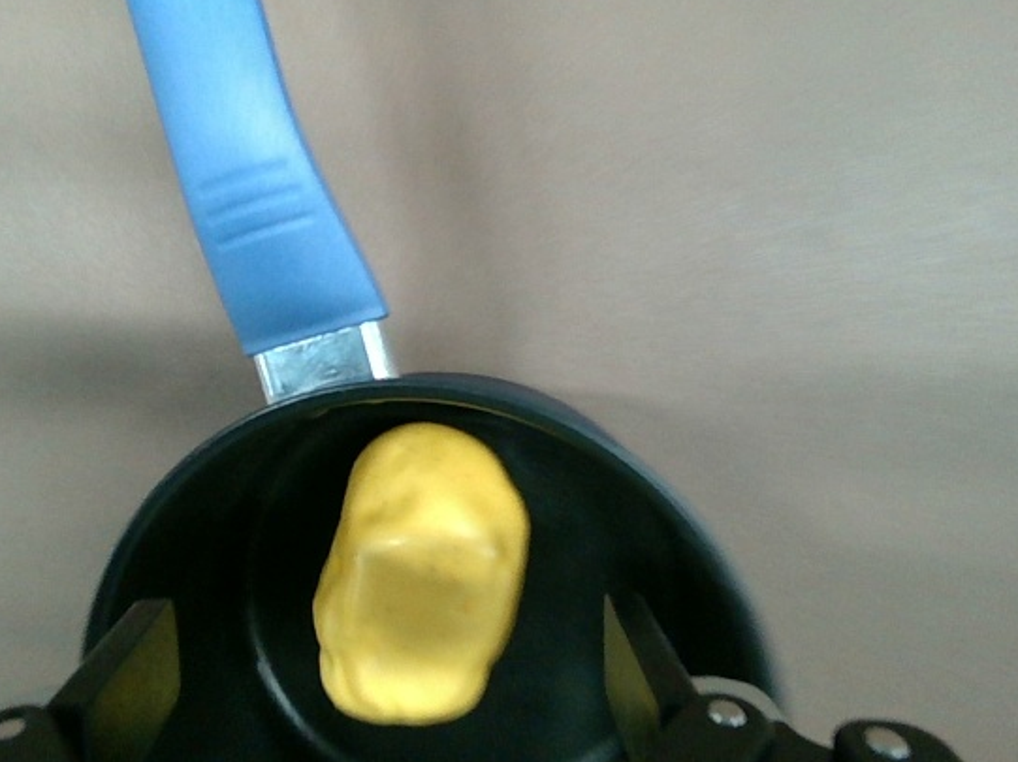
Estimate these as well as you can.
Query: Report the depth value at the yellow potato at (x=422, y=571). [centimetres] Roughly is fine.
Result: Roughly 18 cm from the viewpoint.
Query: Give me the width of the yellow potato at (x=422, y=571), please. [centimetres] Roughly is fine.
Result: Approximately 5 cm.
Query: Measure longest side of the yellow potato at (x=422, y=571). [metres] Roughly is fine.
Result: That's around 0.08 m.
